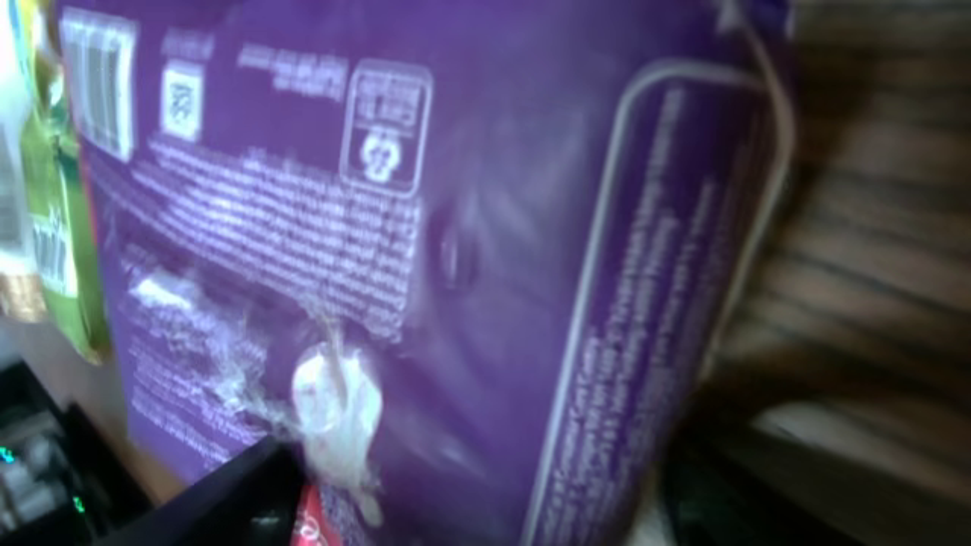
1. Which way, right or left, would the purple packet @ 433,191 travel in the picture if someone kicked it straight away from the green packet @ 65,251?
right
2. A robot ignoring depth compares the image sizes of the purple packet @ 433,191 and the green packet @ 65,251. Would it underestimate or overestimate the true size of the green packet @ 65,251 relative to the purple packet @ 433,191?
underestimate
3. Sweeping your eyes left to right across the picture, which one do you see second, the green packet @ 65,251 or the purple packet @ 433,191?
the purple packet
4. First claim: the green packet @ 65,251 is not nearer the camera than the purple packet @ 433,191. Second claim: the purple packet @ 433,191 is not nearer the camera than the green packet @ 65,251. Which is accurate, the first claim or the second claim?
the first claim
